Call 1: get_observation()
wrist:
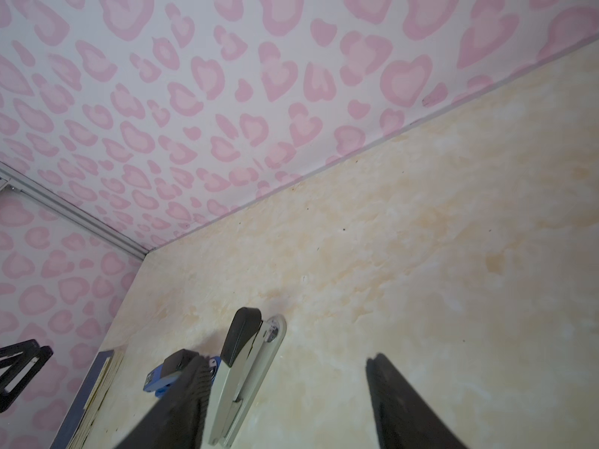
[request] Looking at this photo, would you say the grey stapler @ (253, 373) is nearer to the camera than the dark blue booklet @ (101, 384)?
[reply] Yes.
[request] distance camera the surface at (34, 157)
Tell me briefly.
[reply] Its depth is about 59.2 cm.
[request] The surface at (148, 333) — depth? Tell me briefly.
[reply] It's 54.0 cm away.
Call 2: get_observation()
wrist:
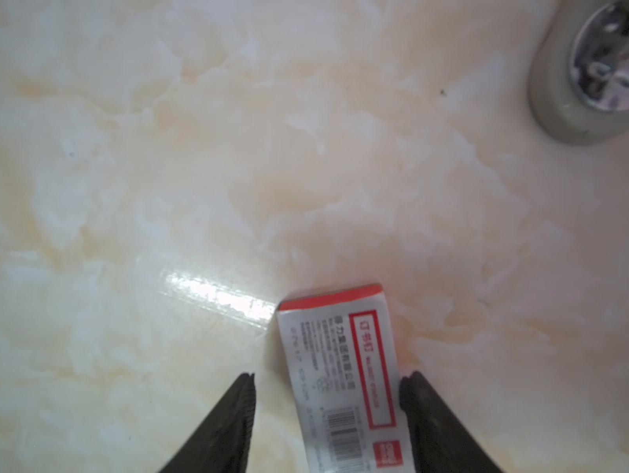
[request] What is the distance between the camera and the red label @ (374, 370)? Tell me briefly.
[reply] The camera is 9.3 cm from the red label @ (374, 370).
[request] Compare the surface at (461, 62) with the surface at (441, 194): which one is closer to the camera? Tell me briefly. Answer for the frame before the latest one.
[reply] That's the surface at (441, 194).
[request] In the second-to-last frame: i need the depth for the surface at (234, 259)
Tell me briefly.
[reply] The surface at (234, 259) sits about 49.9 cm away.
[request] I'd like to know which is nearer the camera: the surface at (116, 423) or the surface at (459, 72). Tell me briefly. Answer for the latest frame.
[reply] The surface at (459, 72) is in front.
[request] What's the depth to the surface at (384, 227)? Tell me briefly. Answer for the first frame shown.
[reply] It's roughly 34.3 cm from the lens.
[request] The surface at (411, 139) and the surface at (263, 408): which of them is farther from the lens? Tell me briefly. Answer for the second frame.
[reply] It's the surface at (263, 408).
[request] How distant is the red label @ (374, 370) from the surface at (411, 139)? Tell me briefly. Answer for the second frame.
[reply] Around 7.8 cm, point to point.
